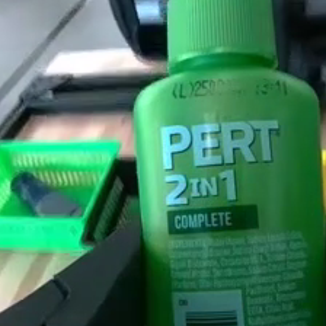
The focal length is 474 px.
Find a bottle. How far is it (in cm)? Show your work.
Pixel: (227, 217)
Opposite edges: (142, 210), (322, 200)
Span in the image = √((322 − 142)² + (210 − 200)²) = 180 px
Physical span ≈ 3.4 cm
Depth = focal length × physical span / span in the image = 474 × 3.4 / 180 = 9.0 cm
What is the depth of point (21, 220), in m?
0.411
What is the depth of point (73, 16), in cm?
340.4
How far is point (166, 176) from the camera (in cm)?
8.6
